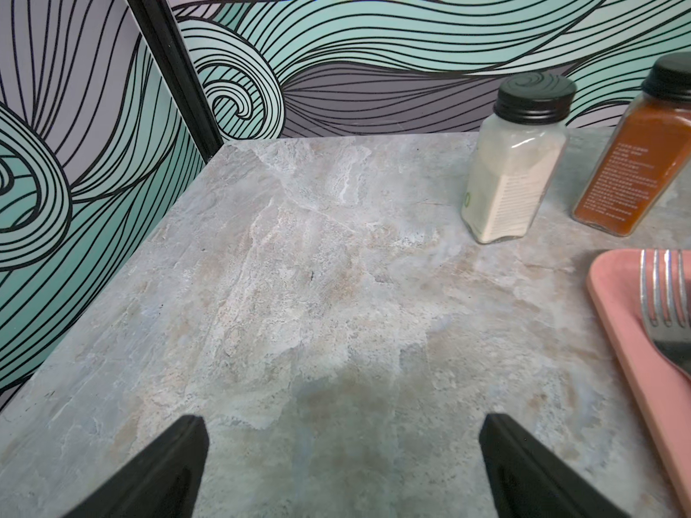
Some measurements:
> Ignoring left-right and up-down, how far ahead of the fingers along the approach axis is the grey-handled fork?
7.5 centimeters in the pointing direction.
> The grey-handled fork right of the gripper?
yes
